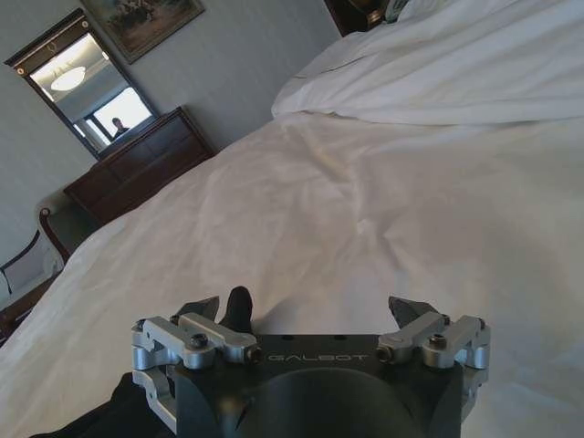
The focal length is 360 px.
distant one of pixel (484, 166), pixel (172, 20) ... pixel (172, 20)
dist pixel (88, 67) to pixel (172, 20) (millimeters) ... 806
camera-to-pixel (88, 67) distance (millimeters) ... 2985
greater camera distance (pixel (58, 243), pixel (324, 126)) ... pixel (58, 243)
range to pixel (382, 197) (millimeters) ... 432
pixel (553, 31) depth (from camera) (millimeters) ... 352
